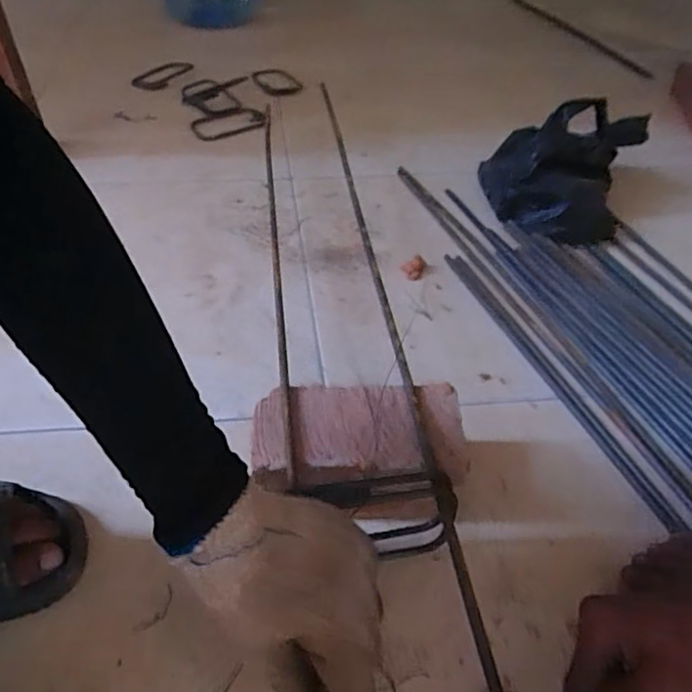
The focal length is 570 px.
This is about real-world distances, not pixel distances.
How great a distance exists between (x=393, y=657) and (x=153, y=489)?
9.95 inches

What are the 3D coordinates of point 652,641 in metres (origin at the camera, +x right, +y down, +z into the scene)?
(0.180, 0.175, 0.361)

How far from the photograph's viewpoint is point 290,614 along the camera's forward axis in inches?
12.27

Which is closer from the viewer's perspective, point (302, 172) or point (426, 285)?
point (426, 285)

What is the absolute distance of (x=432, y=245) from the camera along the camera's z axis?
2.764ft

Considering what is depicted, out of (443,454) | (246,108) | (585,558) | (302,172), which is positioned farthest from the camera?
(246,108)

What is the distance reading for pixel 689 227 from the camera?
976mm

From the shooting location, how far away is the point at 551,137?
89.5 cm

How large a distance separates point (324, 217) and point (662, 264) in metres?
0.51

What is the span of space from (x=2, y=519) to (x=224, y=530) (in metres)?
0.25

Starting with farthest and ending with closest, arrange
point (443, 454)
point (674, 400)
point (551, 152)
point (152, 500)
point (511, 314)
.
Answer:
point (551, 152) > point (511, 314) > point (674, 400) > point (443, 454) > point (152, 500)

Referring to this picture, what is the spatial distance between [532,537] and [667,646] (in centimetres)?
18.5

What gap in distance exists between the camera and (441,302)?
772 mm

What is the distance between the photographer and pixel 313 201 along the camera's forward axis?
0.94 m

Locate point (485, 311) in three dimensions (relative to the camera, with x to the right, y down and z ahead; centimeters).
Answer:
(18.2, -4.7, 77.3)

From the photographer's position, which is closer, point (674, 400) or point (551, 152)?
point (674, 400)

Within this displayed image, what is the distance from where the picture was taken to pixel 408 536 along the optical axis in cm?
49.9

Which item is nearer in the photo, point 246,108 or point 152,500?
point 152,500

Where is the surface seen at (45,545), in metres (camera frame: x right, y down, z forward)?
(-0.252, 0.167, 0.461)

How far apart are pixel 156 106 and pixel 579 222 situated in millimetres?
877

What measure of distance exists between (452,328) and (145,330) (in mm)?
477

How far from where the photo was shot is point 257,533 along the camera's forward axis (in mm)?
329

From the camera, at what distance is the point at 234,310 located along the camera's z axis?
0.73m
